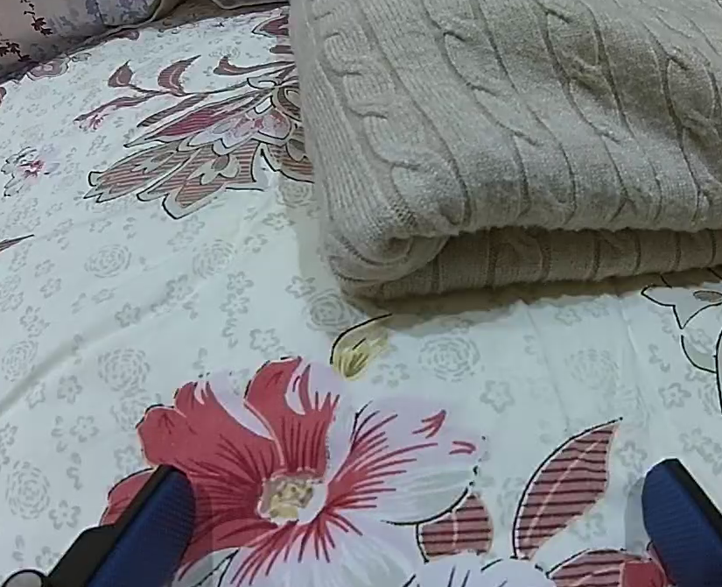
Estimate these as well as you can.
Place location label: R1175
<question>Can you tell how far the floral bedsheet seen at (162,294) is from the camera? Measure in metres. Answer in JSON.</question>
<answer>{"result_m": 0.150}</answer>
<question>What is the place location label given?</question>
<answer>R1175</answer>
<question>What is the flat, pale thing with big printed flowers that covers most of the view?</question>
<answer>It is a floral bedsheet.</answer>
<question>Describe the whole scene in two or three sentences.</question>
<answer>A folded knitted item lies on a pale sheet printed with large flowers and leaves. Part of a patterned fabric item shows at the top left. Two dark blue gripper tips are visible at the lower left and right edges.</answer>
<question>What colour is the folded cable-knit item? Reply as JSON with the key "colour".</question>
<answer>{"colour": "beige"}</answer>
